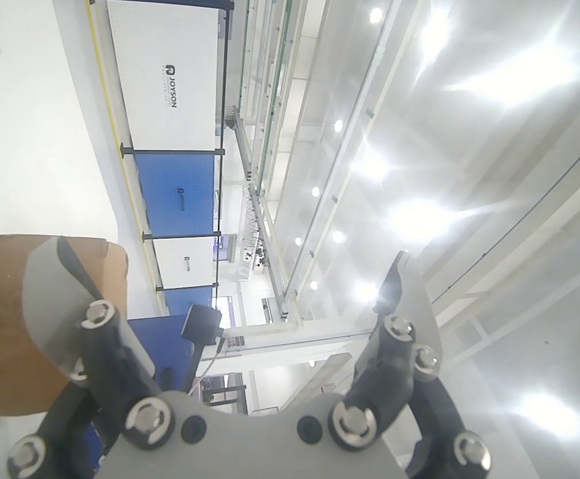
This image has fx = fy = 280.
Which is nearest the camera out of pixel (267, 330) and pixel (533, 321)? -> pixel (533, 321)
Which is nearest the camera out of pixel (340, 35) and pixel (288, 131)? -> pixel (340, 35)
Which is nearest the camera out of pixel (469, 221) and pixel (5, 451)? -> pixel (5, 451)
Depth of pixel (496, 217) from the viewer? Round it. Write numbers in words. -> four hundred sixty-three centimetres
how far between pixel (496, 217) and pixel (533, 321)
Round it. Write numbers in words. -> one hundred sixty-four centimetres
